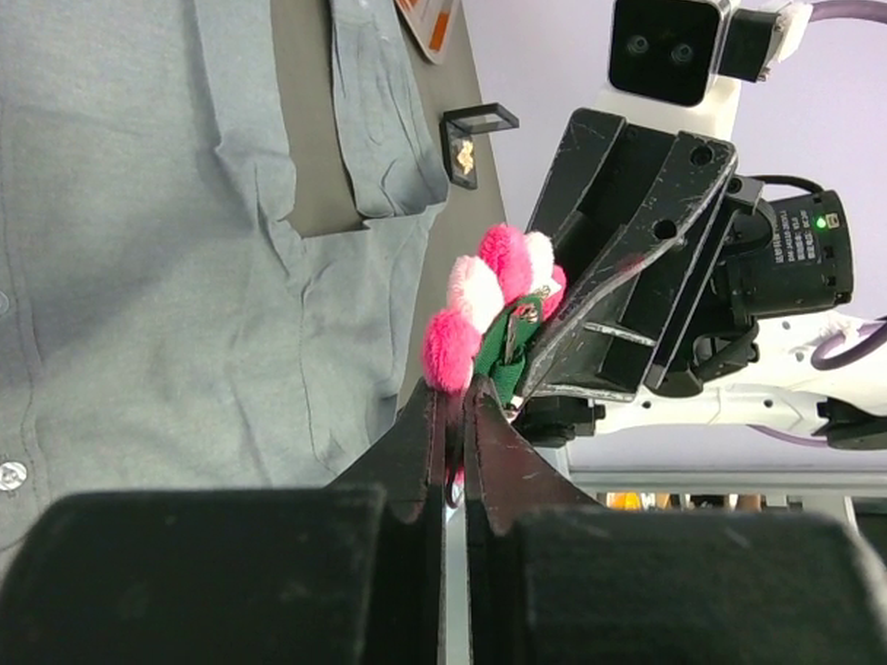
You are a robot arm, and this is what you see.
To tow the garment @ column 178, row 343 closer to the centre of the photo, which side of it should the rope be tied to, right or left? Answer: Right.
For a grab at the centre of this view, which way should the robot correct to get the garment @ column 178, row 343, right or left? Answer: Left.
